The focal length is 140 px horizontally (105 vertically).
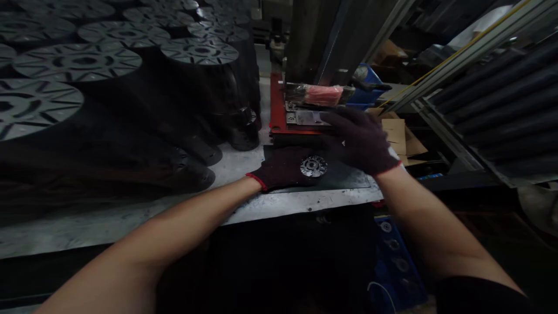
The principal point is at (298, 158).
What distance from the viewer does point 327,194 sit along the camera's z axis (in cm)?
32.8

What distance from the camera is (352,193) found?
342mm

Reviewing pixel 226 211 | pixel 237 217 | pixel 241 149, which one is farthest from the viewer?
pixel 241 149

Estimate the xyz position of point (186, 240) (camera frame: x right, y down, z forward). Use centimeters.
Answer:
(-17.4, 17.0, 21.2)

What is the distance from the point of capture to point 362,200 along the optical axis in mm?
337

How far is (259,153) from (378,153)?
0.271m

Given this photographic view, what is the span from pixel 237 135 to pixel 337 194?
28.9 cm

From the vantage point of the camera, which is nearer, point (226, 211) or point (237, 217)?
point (226, 211)

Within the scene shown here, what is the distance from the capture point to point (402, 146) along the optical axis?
24.54 inches

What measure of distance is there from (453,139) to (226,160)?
89.3 centimetres

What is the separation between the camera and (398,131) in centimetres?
63.8

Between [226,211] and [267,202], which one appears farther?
[267,202]

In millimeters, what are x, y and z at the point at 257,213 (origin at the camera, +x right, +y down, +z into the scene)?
(-85, 153, 283)

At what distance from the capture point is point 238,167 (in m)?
0.330

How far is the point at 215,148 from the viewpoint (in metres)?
0.305

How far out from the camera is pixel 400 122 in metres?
0.652

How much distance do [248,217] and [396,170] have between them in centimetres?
30.1

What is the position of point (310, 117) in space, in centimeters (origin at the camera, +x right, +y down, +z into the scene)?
(2.5, -10.8, 27.7)

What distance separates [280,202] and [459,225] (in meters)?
0.303

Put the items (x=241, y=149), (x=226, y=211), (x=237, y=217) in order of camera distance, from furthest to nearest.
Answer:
1. (x=241, y=149)
2. (x=237, y=217)
3. (x=226, y=211)

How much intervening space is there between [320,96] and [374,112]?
0.626m

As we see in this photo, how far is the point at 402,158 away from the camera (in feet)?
1.891
